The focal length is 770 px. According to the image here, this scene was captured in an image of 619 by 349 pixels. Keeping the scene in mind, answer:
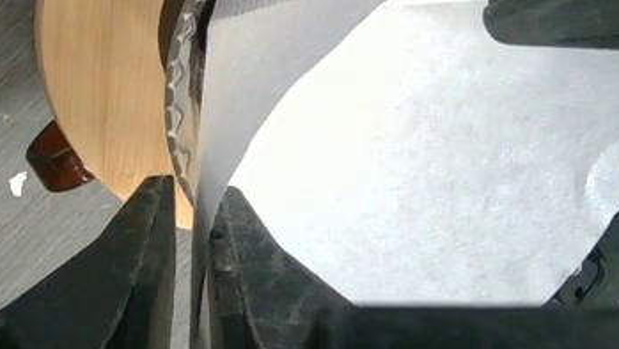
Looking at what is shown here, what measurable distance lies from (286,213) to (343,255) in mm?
17

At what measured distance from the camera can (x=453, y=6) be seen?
0.17 m

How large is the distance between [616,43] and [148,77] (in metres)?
0.11

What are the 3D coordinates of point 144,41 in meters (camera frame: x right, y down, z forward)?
(-0.044, -0.036, 0.201)

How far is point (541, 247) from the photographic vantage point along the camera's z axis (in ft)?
0.63

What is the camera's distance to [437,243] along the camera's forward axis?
18.8 centimetres

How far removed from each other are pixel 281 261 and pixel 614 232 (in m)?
0.39

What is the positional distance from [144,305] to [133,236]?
1.9 cm

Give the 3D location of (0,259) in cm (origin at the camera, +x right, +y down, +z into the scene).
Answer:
(-12.2, 3.4, 29.3)

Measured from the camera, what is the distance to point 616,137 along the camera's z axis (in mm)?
189

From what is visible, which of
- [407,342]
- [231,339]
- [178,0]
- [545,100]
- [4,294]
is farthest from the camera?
[4,294]

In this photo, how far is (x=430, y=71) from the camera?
17.8 cm

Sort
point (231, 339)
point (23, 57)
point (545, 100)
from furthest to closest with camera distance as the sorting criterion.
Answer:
point (23, 57) → point (545, 100) → point (231, 339)

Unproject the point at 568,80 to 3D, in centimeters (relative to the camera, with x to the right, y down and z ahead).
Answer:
(5.7, -2.2, 18.0)

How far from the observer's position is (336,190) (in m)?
0.18

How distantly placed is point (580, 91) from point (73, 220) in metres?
0.20

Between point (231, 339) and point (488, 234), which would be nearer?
point (231, 339)

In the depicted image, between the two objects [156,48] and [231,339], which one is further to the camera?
[156,48]

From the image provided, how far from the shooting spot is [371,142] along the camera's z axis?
179mm

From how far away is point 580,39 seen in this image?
16.3cm

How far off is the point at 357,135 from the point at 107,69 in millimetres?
70

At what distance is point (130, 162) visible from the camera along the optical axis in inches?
8.19

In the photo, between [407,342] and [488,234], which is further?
[488,234]
